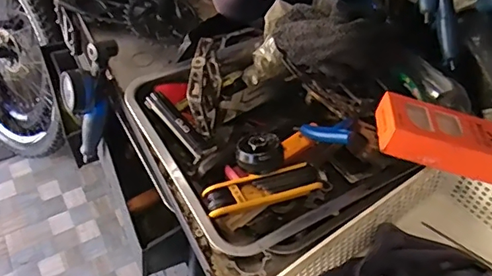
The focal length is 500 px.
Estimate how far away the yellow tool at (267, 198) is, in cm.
55.5
